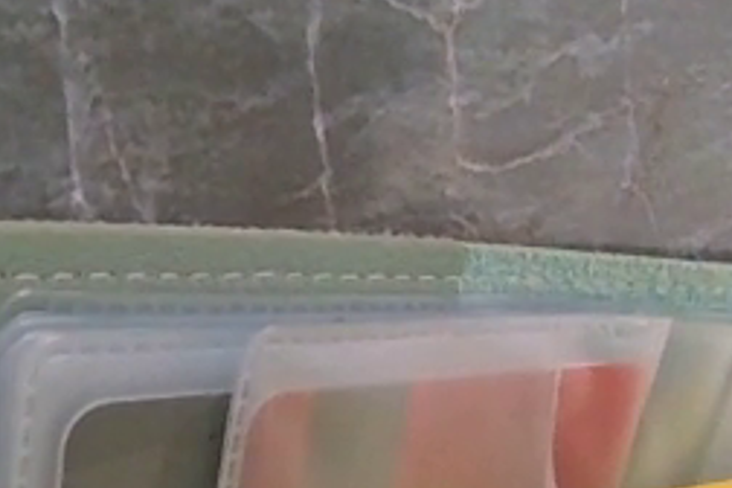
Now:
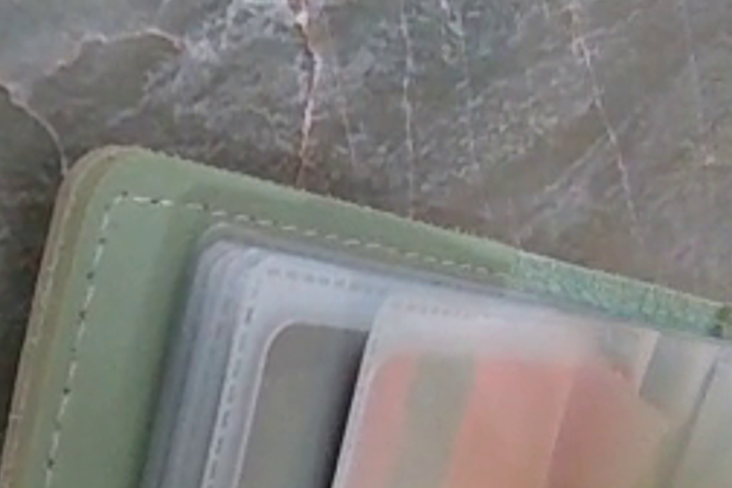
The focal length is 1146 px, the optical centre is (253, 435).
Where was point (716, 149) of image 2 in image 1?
out of view
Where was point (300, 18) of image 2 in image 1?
out of view
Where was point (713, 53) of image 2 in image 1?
out of view
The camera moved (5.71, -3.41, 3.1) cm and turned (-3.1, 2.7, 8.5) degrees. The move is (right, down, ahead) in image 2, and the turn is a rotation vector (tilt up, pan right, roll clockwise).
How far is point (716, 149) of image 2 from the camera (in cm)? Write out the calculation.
Same point in image 1: out of view, so can't triangulate
Depth ~ 14.9 cm
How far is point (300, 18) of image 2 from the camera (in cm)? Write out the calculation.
Same point in image 1: out of view, so can't triangulate
Depth ~ 10.0 cm
